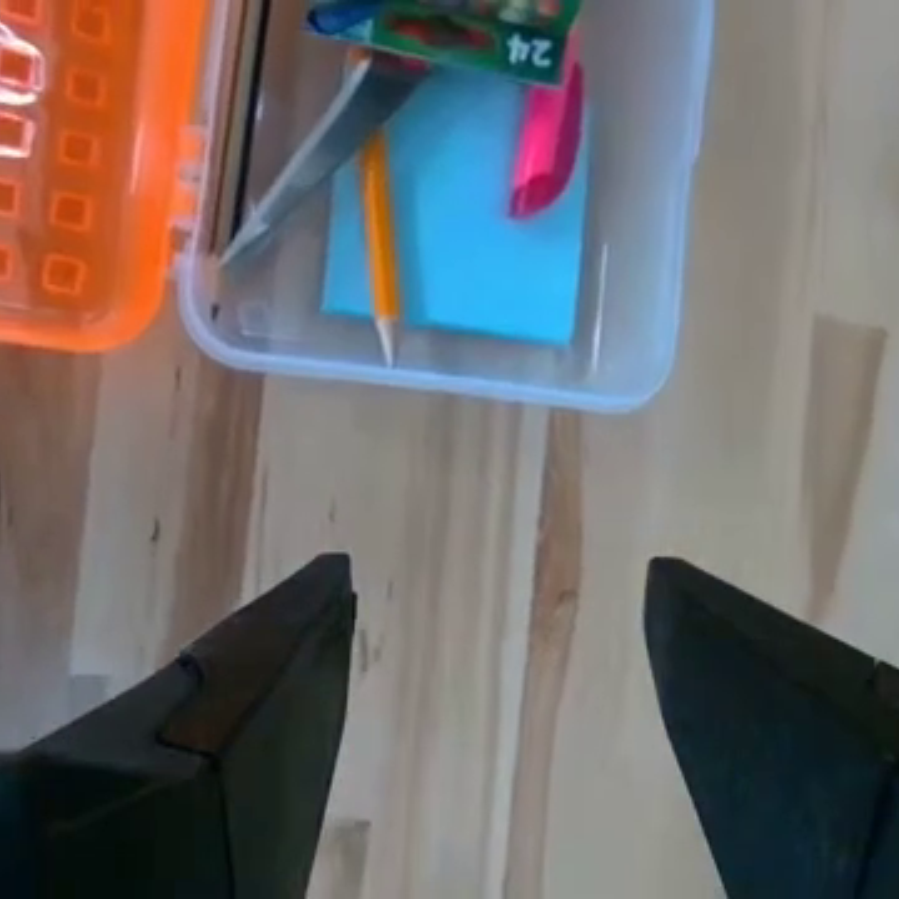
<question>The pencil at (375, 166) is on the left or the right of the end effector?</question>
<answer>left</answer>
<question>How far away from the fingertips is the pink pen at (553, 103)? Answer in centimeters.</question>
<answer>18.1 cm</answer>
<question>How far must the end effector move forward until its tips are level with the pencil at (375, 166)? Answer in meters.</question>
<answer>0.148 m</answer>
